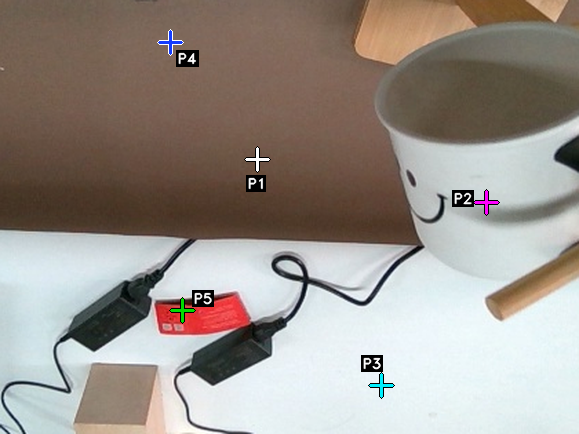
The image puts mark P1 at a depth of 53.9 cm.
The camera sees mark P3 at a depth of 79.9 cm.
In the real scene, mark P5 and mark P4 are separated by 34.9 cm, point to point.
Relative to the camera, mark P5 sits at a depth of 67.7 cm.
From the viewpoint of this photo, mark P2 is 21.8 cm away.
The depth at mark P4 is 46.1 cm.
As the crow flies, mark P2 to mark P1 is 34.5 cm.
